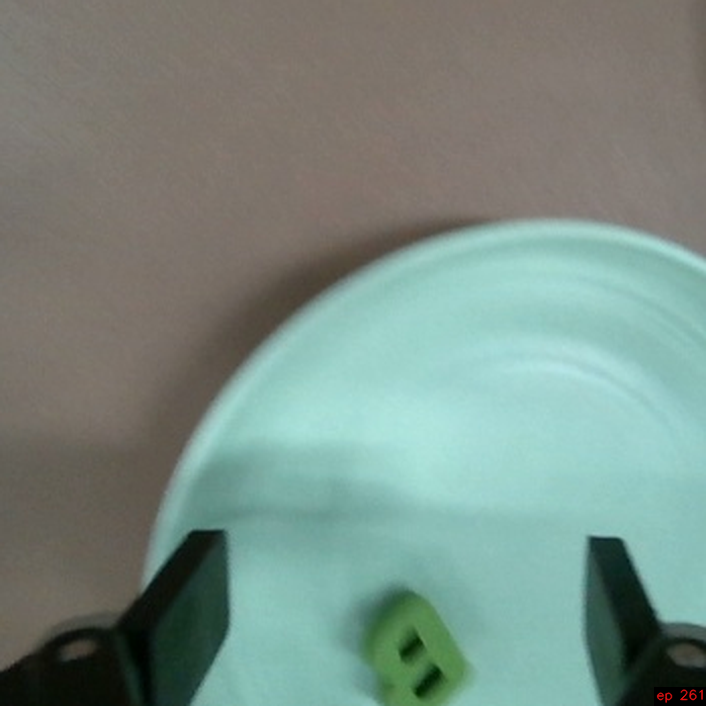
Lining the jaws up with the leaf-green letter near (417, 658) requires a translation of 0.0 inches right and 1.6 inches down.
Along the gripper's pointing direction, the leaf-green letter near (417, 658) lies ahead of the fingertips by 1.7 inches.
